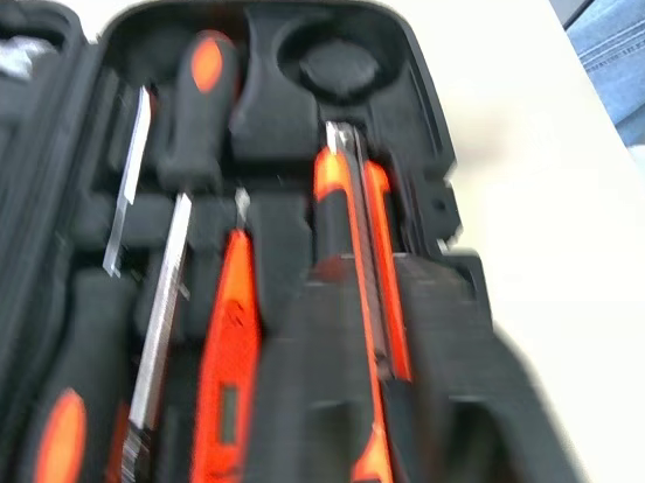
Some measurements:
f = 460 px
The spot at pixel 332,211 is further than the spot at pixel 6,438 by how much?
The gap is 3.5 centimetres.
What depth does the camera see the slim orange tester screwdriver near 226,373 at?
It's roughly 13.7 centimetres from the lens.
What is the distance between the camera and the spot at pixel 40,177?
Roughly 16.6 centimetres.
Camera-to-spot at pixel 153,273 range?
15.5 centimetres, roughly.
